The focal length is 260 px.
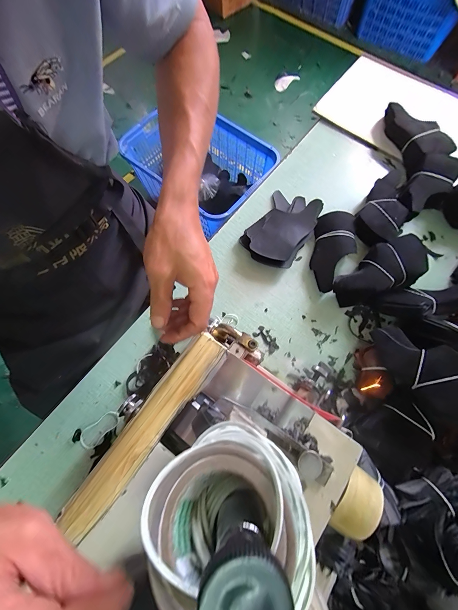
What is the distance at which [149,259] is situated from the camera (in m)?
0.233

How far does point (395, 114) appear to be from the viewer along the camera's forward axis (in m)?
0.521

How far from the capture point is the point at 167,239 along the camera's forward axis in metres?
0.233

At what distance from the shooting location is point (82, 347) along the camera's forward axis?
42.4cm

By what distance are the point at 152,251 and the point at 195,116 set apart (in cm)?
15.4

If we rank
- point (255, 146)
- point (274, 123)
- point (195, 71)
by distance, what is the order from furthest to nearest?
point (274, 123) > point (255, 146) > point (195, 71)

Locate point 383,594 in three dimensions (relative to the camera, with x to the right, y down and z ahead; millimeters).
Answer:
(171, 322, 289)

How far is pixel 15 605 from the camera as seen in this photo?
112 mm

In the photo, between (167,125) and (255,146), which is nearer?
(167,125)

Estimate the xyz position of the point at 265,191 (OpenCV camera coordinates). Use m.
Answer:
(0.072, -0.225, 0.515)

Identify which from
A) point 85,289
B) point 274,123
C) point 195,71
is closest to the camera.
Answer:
point 195,71

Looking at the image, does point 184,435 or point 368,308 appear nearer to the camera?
point 184,435

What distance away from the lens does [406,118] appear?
52.2 cm

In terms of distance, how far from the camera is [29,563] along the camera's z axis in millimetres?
136

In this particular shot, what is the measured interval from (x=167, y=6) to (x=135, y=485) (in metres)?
0.484

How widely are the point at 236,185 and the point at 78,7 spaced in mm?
1272

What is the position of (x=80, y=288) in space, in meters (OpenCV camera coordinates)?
(-0.218, -0.025, 0.381)

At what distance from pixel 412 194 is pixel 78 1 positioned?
0.534 meters

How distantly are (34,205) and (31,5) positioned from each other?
0.141m

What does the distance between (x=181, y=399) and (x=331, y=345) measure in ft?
0.915

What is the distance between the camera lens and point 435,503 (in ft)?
1.016

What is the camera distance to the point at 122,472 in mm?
257

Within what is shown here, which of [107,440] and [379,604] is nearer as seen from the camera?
[379,604]
